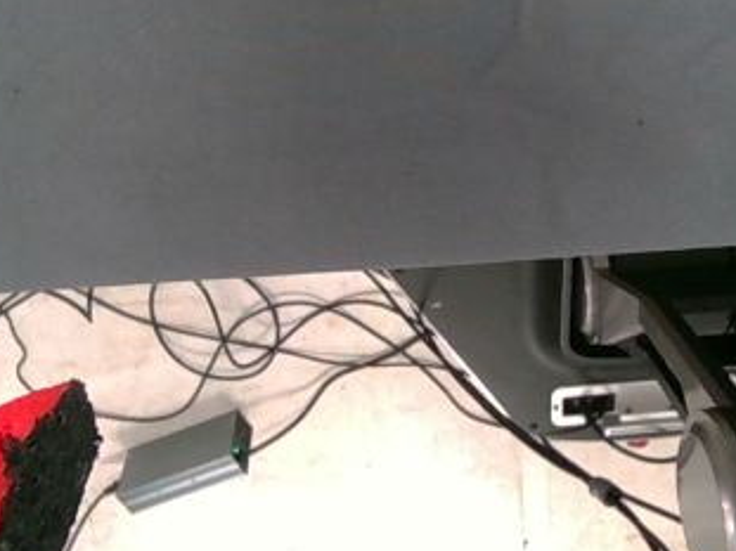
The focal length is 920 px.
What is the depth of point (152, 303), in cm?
132.4
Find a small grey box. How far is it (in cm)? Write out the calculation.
Pixel: (185, 464)
Opposite edges: (117, 486), (248, 438)
Size in the image = sqrt((248 - 117)**2 + (486 - 438)**2) = 140 px
Physical size ~ 22.1 cm
Depth = focal length * physical size / size in the image = 920 * 22.1 / 140 = 145.2 cm
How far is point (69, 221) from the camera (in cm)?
24.7
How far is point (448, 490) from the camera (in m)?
1.53
